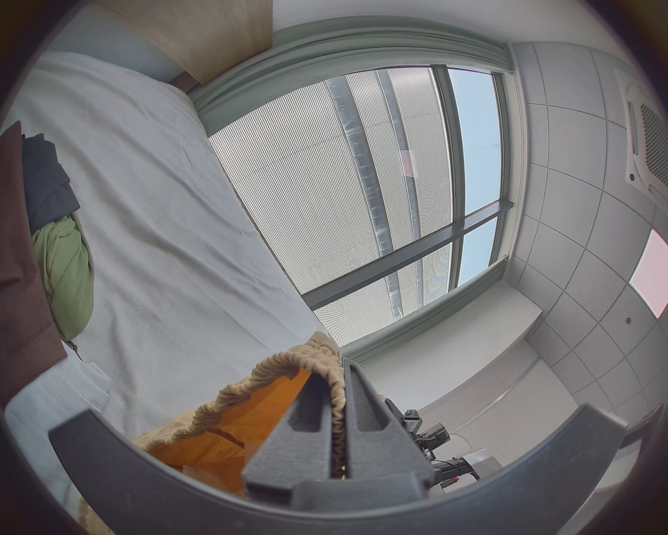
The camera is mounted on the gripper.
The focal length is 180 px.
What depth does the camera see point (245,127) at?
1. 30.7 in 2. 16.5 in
1. 30.7 in
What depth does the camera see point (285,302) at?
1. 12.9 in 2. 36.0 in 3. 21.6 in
2. 36.0 in
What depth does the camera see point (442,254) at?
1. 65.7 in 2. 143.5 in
1. 65.7 in
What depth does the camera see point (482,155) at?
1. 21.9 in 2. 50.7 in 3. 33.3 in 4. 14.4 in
2. 50.7 in
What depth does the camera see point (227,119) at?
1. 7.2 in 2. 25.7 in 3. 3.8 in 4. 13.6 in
2. 25.7 in
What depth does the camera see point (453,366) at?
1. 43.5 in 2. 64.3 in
2. 64.3 in
